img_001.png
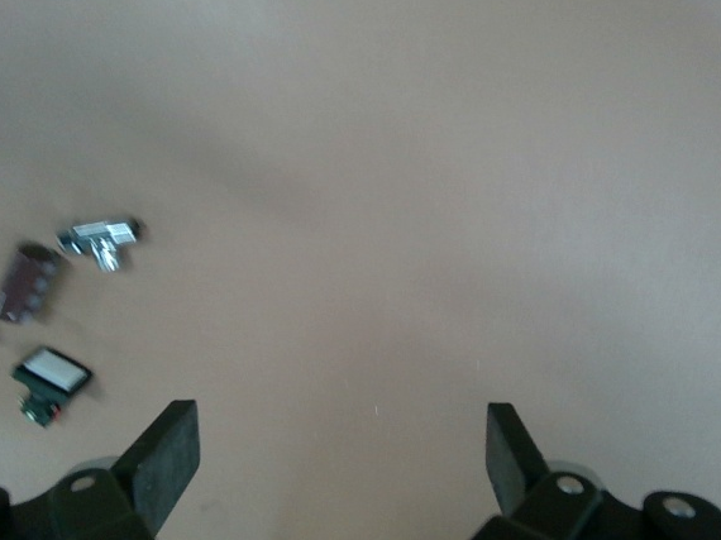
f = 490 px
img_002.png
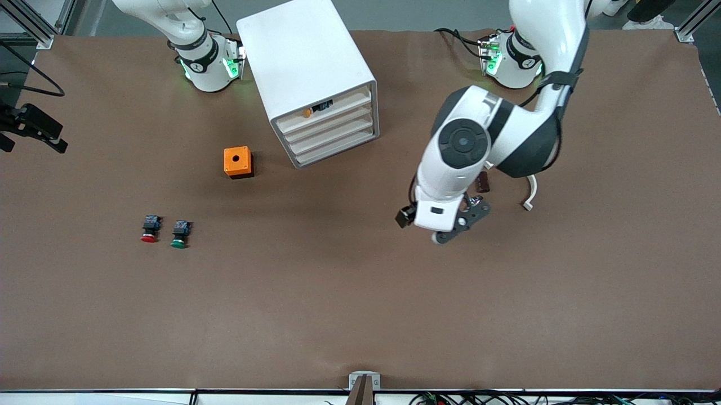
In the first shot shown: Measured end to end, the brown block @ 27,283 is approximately 0.066 m.
